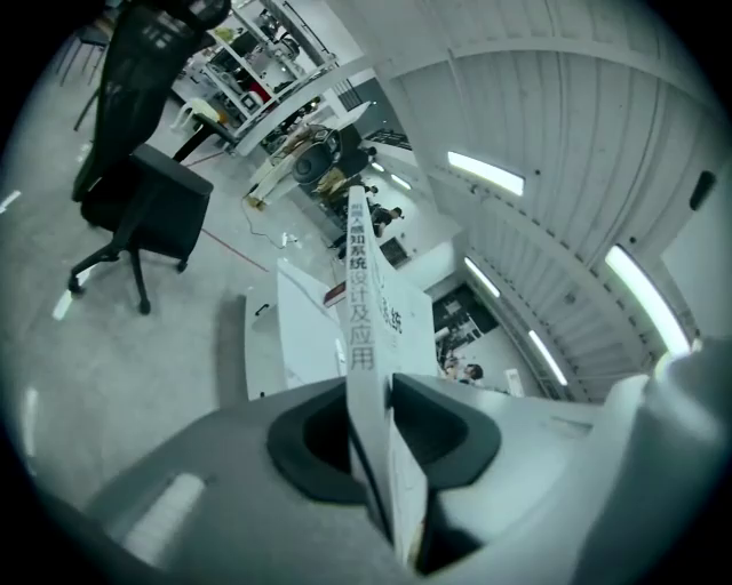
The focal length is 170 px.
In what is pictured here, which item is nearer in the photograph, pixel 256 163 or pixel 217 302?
pixel 217 302

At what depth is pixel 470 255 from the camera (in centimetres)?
411.6

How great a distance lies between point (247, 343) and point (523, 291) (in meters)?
4.258

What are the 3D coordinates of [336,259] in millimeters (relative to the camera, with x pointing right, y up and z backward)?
(-764, 605, -3334)

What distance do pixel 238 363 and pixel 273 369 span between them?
32.2 cm

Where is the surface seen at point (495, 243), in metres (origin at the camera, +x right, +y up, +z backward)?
(2.371, 0.924, -2.971)

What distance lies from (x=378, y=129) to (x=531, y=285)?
7.066 meters

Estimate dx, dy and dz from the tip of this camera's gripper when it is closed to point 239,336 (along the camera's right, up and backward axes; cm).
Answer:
(-81.6, -22.1, -74.8)

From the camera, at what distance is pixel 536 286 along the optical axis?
236.9 cm

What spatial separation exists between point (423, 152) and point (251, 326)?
13.224 feet

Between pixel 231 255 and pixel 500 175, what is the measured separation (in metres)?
2.613

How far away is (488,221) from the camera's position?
8.979 ft

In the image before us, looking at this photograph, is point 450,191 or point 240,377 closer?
point 240,377

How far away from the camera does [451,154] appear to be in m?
1.852

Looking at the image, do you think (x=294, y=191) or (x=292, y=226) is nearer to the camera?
(x=292, y=226)

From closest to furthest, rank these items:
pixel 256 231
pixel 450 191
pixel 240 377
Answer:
pixel 240 377
pixel 256 231
pixel 450 191

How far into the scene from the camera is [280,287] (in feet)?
2.786

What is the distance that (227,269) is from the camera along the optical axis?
101.4 cm

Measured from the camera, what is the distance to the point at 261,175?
5.893 feet

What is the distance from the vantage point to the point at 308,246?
8.289 feet

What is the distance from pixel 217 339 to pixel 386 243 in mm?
4102

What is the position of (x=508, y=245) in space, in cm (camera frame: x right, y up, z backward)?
(236.2, 81.3, -260.0)

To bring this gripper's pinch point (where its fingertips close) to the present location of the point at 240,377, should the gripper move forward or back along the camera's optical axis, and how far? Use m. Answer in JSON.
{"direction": "forward", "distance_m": 0.617}

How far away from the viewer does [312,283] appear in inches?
45.78

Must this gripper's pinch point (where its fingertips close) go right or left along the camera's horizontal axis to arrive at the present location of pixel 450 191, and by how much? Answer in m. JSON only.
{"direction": "right", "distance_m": 1.603}

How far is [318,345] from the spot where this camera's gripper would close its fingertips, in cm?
85.3

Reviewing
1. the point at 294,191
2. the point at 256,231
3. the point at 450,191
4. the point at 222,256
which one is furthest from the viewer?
the point at 450,191
